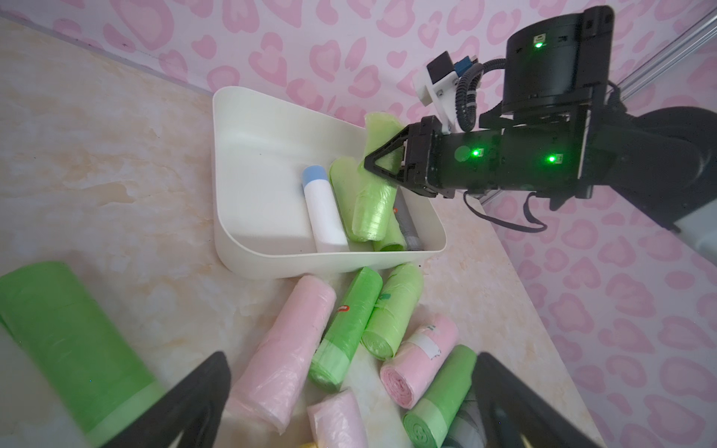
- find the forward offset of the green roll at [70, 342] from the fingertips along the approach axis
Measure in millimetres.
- 59 mm
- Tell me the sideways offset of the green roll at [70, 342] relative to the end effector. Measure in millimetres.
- 196 mm left
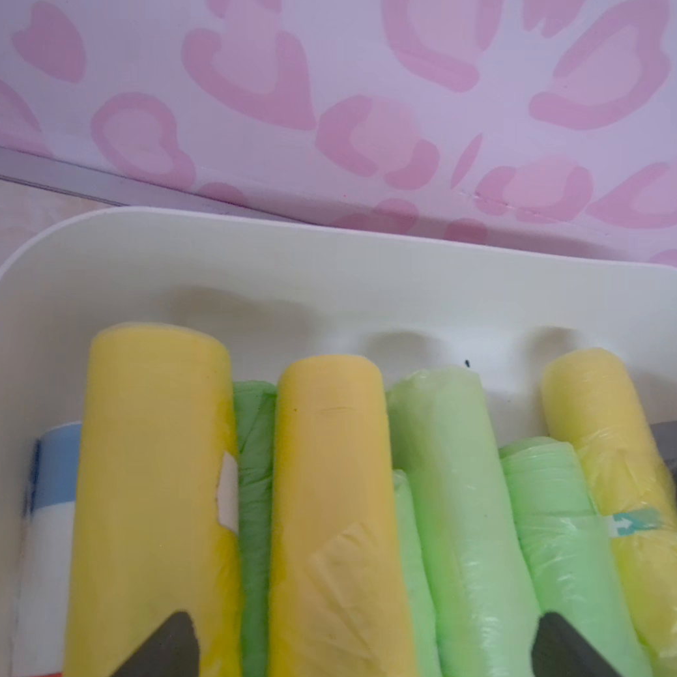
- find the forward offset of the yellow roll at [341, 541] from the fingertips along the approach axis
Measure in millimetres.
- 42 mm
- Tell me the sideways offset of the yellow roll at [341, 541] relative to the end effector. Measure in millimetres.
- 8 mm left
